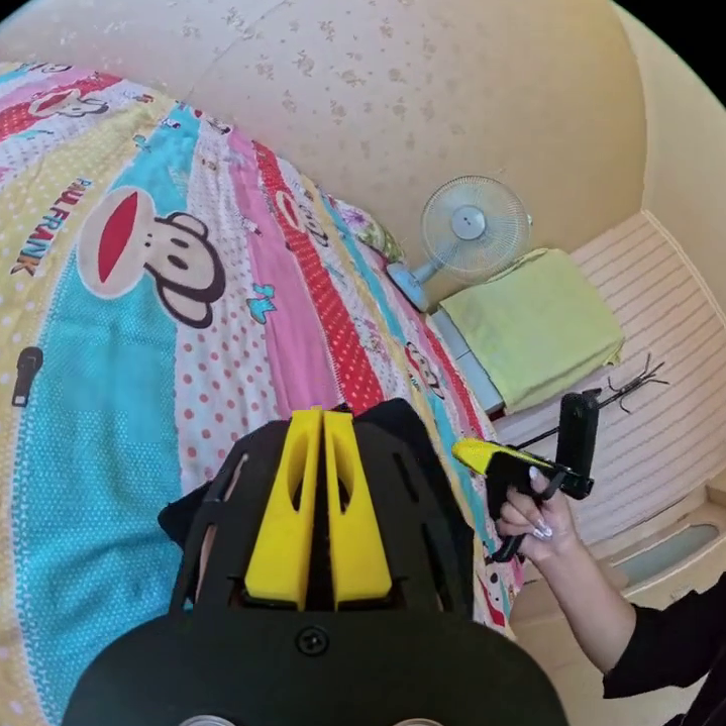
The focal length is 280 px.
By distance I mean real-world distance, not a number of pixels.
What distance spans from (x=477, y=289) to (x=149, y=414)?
2349 millimetres

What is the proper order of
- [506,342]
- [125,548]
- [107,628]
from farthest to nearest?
[506,342], [125,548], [107,628]

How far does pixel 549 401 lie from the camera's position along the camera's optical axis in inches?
80.82

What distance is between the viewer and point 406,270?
4.253ft

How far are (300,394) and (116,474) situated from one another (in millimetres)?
222

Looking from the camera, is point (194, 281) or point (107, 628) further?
point (194, 281)

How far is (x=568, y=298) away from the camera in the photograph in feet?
6.168

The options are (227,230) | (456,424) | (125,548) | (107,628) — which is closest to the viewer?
(107,628)

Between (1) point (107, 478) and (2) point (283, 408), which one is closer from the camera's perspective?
(1) point (107, 478)

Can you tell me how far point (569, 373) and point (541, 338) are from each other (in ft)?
1.063

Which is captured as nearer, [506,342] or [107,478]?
[107,478]

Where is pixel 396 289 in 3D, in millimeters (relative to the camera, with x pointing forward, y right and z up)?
(1141, 136, 296)

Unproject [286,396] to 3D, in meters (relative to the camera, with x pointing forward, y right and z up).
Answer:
(0.310, -0.085, -0.036)

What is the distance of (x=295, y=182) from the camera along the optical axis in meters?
0.944

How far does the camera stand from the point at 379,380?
51.2 centimetres

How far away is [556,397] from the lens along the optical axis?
78.82 inches

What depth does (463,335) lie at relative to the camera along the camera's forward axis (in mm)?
2165

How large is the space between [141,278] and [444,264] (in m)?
1.260

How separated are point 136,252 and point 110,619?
308 millimetres

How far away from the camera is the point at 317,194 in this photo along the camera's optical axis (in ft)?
3.533

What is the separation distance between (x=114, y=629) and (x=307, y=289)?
50.4 centimetres

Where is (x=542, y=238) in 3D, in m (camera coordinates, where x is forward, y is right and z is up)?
(1.932, 1.402, 1.013)

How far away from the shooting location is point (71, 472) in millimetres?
97
